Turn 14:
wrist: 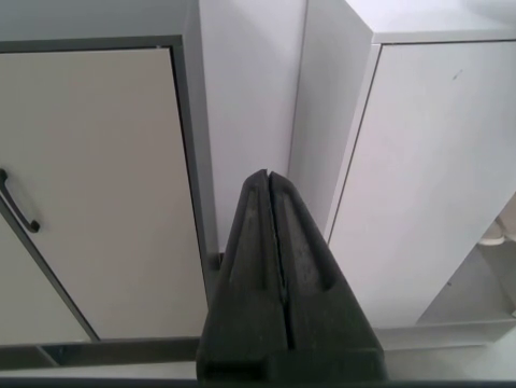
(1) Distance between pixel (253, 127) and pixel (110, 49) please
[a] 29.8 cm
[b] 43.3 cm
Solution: b
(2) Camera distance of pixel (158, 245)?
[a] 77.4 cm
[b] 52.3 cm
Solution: b
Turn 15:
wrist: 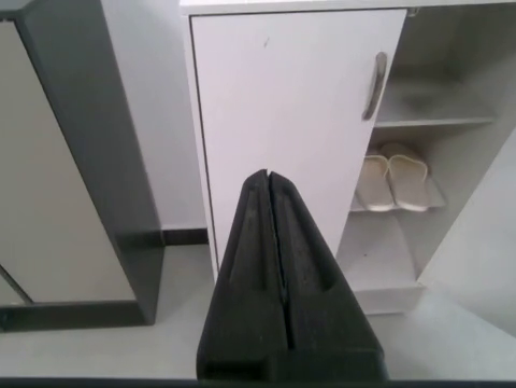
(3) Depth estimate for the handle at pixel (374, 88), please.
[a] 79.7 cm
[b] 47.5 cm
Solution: b
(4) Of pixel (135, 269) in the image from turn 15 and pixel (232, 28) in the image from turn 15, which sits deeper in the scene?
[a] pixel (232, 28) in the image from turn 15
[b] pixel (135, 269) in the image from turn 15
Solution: b
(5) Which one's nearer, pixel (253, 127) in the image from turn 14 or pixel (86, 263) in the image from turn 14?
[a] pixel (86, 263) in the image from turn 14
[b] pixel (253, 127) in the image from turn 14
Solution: a
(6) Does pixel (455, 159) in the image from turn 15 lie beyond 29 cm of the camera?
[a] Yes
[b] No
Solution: a
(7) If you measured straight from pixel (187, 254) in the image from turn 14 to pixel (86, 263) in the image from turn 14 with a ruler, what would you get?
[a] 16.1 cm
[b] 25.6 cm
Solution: a
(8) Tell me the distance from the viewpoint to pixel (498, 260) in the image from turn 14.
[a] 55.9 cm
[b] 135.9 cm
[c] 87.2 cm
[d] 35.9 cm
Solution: c
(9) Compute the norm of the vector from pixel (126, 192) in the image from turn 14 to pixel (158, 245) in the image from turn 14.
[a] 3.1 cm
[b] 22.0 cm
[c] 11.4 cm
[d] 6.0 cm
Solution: c
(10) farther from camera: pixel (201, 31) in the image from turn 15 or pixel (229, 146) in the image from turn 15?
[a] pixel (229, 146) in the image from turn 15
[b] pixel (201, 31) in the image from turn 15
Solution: a
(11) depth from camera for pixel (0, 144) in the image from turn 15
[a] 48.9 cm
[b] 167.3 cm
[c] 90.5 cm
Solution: a
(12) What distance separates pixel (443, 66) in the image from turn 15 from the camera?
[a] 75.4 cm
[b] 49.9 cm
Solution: a
